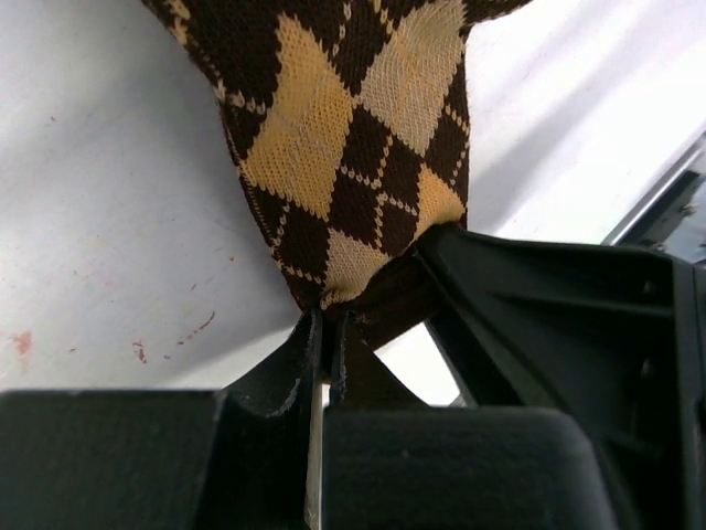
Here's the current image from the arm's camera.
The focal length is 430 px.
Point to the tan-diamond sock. (353,133)
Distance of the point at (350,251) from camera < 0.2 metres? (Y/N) Y
